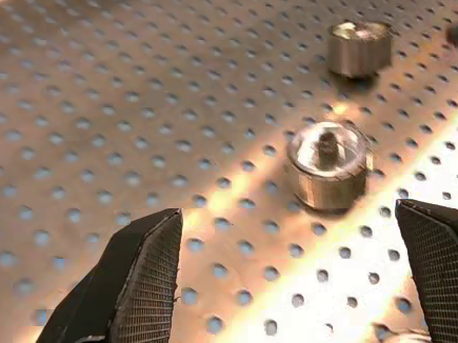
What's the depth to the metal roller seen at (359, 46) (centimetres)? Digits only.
28.2
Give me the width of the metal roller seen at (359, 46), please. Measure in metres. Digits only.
0.043
